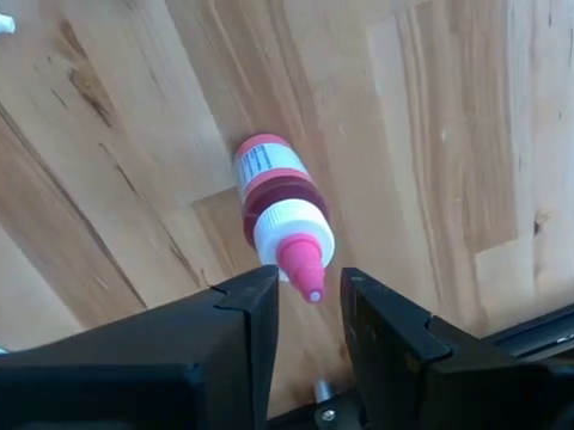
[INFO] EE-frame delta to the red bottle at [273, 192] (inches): 0.5 left, then 0.5 up, then 1.6 forward
